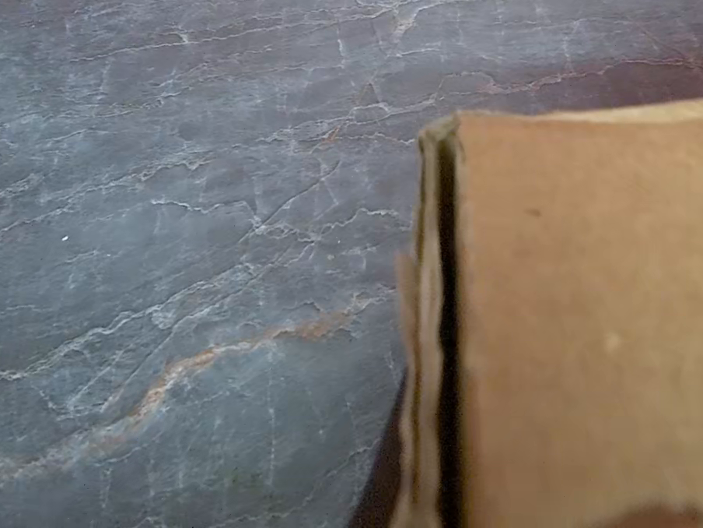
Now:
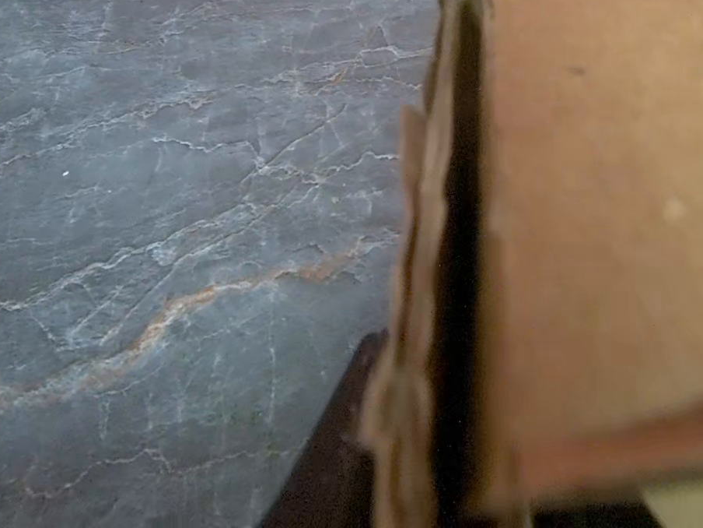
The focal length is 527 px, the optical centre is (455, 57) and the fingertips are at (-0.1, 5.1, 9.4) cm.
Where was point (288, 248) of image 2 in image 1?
[286, 307]
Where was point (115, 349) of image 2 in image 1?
[116, 415]
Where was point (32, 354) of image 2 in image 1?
[32, 424]
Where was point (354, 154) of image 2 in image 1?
[349, 211]
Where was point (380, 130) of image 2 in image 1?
[373, 186]
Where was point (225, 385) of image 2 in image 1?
[225, 447]
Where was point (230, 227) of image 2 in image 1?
[228, 288]
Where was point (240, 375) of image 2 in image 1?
[240, 437]
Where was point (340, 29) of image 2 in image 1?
[332, 87]
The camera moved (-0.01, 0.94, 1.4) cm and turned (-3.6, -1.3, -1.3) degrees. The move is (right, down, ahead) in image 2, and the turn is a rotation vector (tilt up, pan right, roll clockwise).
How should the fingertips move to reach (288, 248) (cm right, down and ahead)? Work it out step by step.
In image 1: (286, 307)
Lens distortion: small, but non-square pixels can throw off triangulation
Estimated depth ≈ 21.2 cm
Right of the camera ≈ -6.7 cm
Down from the camera ≈ 7.2 cm
Offset = (right, down, depth) − fingertips = (-6.7, 7.2, 21.2) − (-0.1, 5.1, 9.4) = (-6.6, 2.1, 11.8) cm
Between the fingers? no
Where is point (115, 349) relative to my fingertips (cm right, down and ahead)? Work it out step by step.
In image 1: (116, 415)
Lens distortion: small
With the camera's turn undone = (116, 415) rotated by (3.6, 1.3, 1.3) degrees = (138, 357)
Parallax in x = 138 − 115 = 23 px
Pixels from centre = 138 − 455 = -317 px
Depth = (focal length × move right − pixels from centre × move ahead) ÷ parallax = (527 × (-0.01) − (-317) × 1.4) ÷ 23 = (-5.27 − (-443.8)) ÷ 23 = 438.53 ÷ 23 = 19.1 cm
Right of the camera ≈ -12.4 cm
Down from the camera ≈ 9.9 cm
Offset = (right, down, depth) − fingertips = (-12.4, 9.9, 19.1) − (-0.1, 5.1, 9.4) = (-12.3, 4.8, 9.7) cm
Between the fingers? no
